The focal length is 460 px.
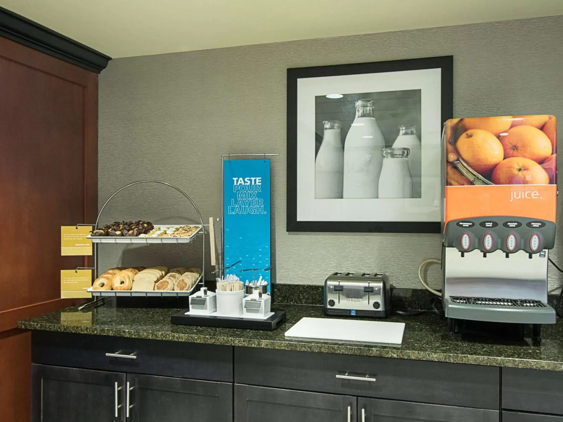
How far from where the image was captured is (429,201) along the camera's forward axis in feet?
7.27

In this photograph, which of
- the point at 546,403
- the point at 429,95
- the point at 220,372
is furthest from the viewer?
the point at 429,95

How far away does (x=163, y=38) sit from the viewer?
7.91 ft

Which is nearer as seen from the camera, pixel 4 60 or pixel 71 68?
pixel 4 60

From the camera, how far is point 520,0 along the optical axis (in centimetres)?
193

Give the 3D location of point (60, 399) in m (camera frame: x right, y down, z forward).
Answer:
(-0.99, 0.84, 2.07)

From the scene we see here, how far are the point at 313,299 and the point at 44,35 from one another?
6.21 ft

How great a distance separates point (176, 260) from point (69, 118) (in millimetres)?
977

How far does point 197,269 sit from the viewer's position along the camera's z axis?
2466mm

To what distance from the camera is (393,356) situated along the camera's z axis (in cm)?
160

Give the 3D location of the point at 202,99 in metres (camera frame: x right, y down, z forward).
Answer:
(-0.45, -0.63, 2.58)

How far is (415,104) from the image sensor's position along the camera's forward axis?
2246 millimetres

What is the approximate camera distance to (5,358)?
2.12 meters

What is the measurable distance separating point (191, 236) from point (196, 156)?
1.91 feet

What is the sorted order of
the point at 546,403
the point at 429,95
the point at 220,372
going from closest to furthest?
the point at 546,403, the point at 220,372, the point at 429,95

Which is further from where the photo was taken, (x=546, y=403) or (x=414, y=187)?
(x=414, y=187)

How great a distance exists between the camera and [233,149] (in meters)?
2.53

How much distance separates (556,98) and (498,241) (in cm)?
91

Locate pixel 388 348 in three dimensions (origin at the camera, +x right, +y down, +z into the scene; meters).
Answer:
(0.38, 0.49, 1.62)

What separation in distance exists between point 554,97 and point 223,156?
65.8 inches

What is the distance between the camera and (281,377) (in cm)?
176

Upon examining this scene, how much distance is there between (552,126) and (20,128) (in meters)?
2.32

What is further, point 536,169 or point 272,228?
point 272,228
